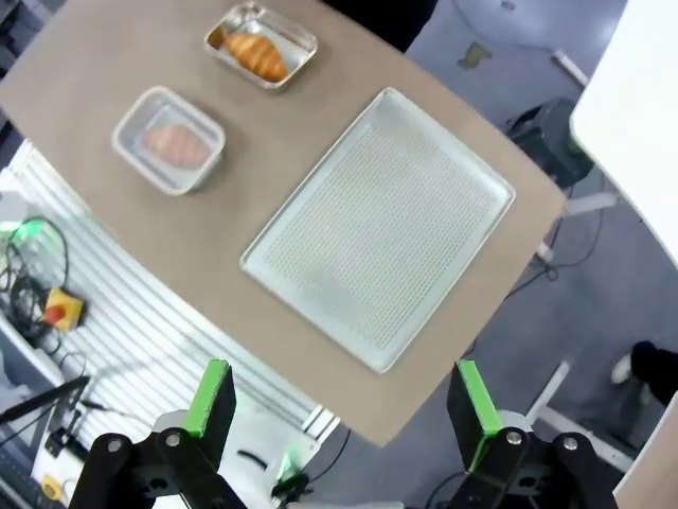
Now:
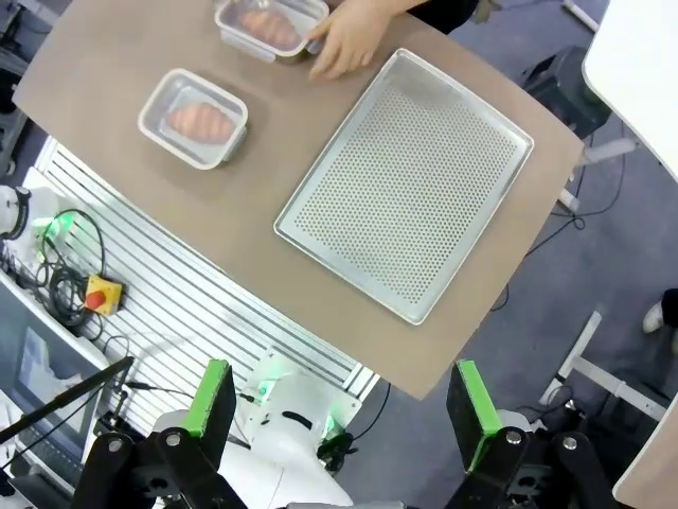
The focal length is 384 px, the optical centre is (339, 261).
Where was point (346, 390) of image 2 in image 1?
[305, 432]
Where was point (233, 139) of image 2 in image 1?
[206, 166]
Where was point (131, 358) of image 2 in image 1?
[87, 378]
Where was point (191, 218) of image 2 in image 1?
[157, 242]
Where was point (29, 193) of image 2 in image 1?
[0, 194]
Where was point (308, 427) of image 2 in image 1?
[264, 467]
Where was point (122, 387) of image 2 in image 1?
[76, 406]
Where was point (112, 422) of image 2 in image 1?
[64, 439]
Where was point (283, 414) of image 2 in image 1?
[238, 452]
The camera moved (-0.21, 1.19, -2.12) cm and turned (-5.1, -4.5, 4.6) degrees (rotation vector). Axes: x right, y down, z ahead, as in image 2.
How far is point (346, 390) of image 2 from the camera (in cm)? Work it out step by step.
Same point in image 1: (305, 432)
Lens distortion: too large to triangulate
Estimated depth ≈ 81.3 cm
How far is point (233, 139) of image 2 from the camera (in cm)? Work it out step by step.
Same point in image 1: (206, 166)
Lens distortion: too large to triangulate
Estimated depth ≈ 58.8 cm
